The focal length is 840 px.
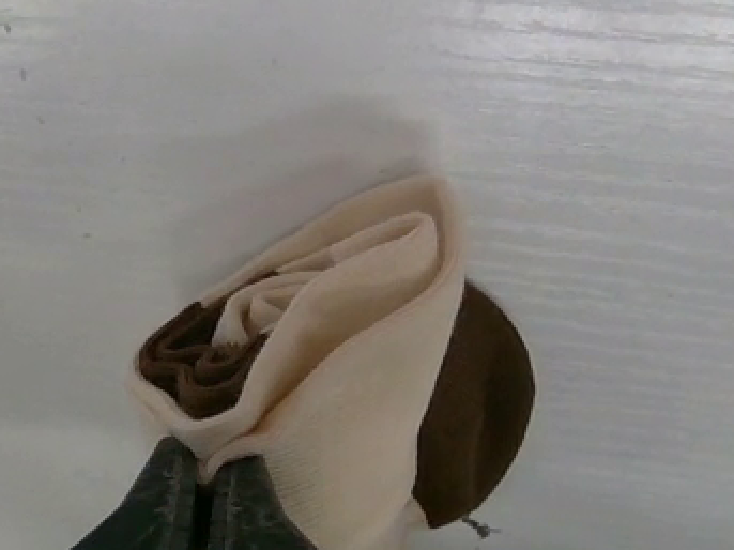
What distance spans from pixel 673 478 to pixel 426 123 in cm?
11.8

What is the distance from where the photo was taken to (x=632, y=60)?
155 millimetres

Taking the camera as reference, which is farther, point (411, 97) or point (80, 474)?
point (80, 474)

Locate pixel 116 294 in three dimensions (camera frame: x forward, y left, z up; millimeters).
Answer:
(180, 55, -4)

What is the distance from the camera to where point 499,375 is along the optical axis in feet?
0.624

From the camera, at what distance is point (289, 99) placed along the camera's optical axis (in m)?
0.156

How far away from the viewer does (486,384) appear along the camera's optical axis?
190 mm

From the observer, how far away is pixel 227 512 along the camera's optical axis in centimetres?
10.2

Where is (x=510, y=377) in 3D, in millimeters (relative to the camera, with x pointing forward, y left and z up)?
(191, -31, -23)

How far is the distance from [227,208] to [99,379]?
59 millimetres

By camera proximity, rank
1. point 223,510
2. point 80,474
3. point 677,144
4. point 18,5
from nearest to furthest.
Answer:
point 223,510 → point 18,5 → point 677,144 → point 80,474

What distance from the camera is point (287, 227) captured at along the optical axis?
172 mm

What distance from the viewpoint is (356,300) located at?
0.480 ft

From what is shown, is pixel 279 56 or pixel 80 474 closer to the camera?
pixel 279 56

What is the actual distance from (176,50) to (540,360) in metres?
0.103

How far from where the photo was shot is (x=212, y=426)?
0.132 metres

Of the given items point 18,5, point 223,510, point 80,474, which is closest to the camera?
point 223,510

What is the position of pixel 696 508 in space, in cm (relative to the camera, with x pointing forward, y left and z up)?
(22.5, -8.5, -6.1)

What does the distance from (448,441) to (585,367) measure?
0.035 m

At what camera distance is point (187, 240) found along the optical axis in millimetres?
173

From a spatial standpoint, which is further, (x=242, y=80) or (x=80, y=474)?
(x=80, y=474)

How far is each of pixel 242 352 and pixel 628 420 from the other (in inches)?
4.04

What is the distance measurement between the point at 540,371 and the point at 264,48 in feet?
0.313
